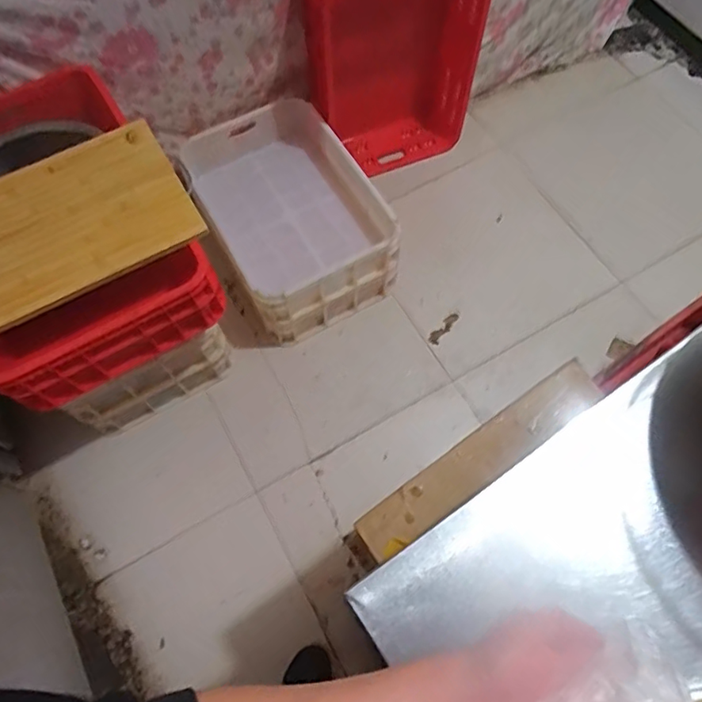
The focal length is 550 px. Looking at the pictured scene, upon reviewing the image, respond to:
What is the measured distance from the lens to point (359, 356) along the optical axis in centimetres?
150.5

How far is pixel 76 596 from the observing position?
4.117 feet

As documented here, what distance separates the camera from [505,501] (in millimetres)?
588

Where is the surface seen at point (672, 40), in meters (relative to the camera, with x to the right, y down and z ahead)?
(1.165, -1.125, 1.995)

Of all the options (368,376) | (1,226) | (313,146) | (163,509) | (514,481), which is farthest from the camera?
(313,146)

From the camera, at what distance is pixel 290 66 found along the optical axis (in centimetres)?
148.4

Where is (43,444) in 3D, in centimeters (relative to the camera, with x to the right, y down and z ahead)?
(-73.3, 22.4, 131.4)

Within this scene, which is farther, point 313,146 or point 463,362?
point 313,146

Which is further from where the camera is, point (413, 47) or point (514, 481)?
point (413, 47)

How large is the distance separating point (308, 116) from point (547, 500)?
1361 mm

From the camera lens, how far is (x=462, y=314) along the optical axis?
5.127 ft

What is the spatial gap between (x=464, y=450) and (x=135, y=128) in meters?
0.88

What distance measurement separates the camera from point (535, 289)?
154.1 centimetres

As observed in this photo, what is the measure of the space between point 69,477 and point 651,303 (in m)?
1.61

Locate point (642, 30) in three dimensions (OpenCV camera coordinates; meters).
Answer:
(1.080, -1.186, 2.036)

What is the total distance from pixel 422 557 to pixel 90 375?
728 millimetres

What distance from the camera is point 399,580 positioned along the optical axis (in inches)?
22.01

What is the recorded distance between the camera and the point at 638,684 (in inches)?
16.52

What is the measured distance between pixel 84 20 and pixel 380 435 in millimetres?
1134

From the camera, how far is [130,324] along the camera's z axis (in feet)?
3.17

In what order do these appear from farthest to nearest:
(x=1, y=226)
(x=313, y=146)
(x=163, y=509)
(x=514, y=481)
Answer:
(x=313, y=146) → (x=163, y=509) → (x=1, y=226) → (x=514, y=481)

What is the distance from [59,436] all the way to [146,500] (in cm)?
25.5
